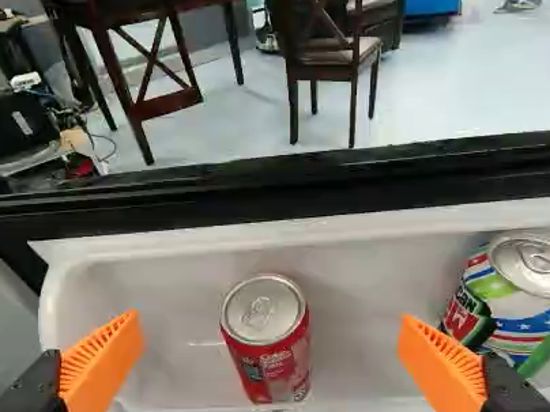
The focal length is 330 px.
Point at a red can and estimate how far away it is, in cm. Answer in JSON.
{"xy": [270, 341], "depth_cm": 18.5}
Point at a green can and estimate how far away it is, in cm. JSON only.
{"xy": [519, 298], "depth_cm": 17.4}
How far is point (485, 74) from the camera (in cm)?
239.3
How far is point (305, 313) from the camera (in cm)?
19.9
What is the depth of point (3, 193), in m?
0.196
